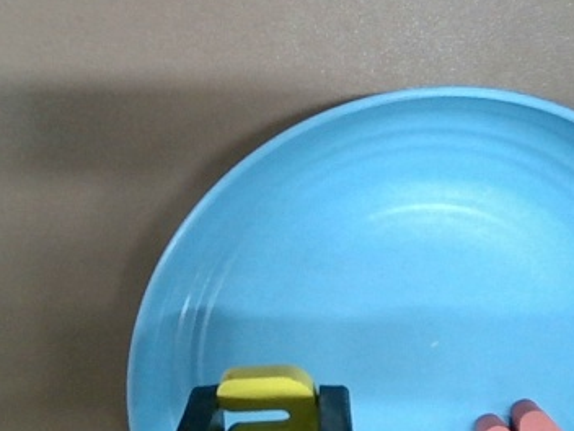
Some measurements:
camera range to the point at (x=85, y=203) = 8.4 in
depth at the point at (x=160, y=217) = 8.5 in
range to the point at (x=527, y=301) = 8.6 in
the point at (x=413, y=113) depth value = 7.6 in
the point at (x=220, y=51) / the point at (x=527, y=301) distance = 5.3 in
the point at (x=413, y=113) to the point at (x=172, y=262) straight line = 3.4 in
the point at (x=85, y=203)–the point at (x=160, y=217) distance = 1.0 in
